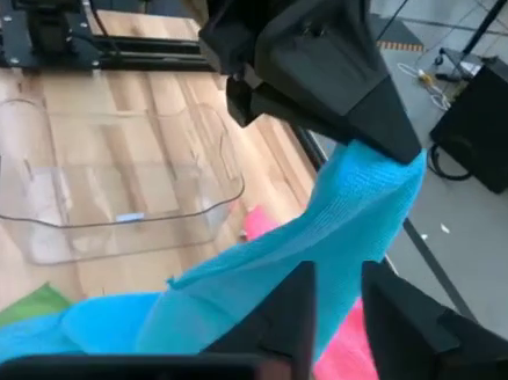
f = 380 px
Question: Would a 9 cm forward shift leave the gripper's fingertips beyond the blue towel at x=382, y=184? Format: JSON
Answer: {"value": true}

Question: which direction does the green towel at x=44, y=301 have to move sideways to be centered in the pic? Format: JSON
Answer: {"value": "right"}

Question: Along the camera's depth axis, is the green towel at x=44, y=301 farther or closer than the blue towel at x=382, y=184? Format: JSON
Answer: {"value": "farther"}

